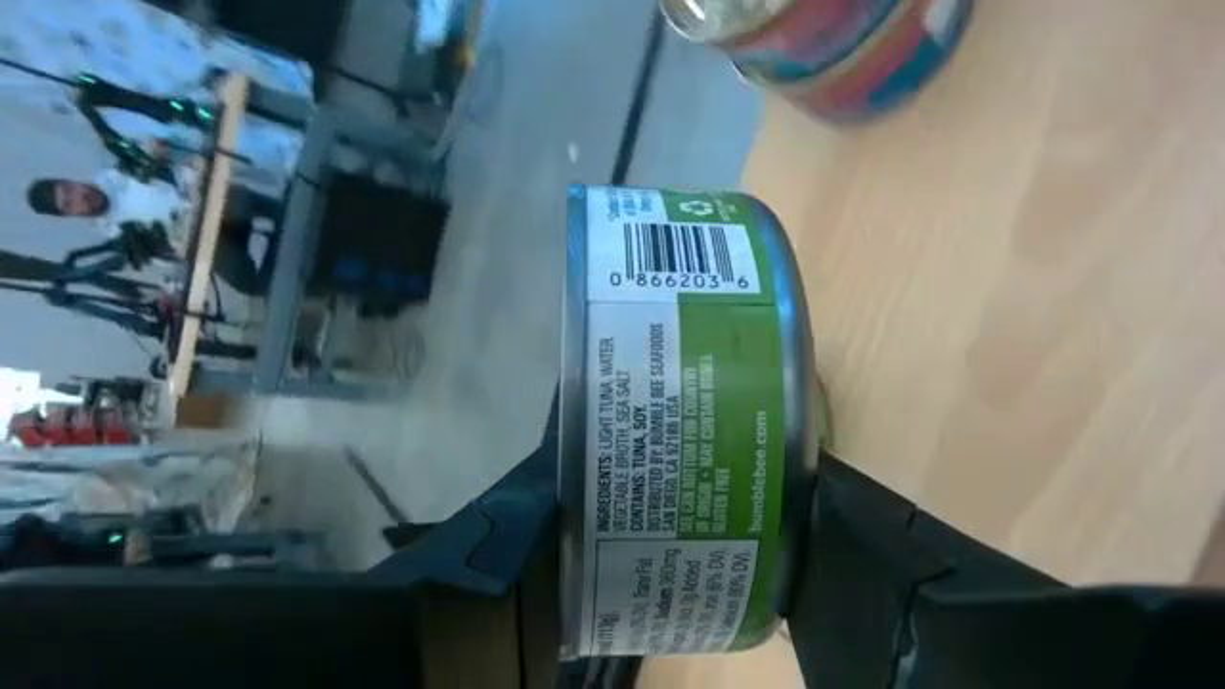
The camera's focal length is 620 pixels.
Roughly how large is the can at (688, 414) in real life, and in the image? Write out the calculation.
Actual span ≈ 6.9 cm
Opposite edges: (688, 194), (688, 653)
Span in the image = 653 − 194 = 459 px
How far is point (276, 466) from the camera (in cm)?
380.0
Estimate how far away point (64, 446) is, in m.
3.564
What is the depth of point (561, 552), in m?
0.070
